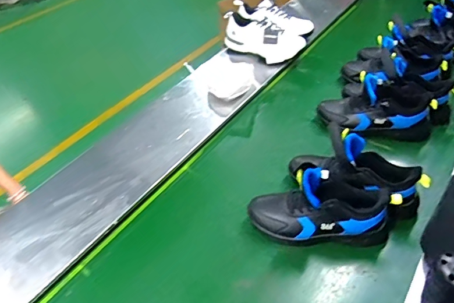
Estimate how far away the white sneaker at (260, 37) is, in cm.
140.6
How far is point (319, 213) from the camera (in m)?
0.778
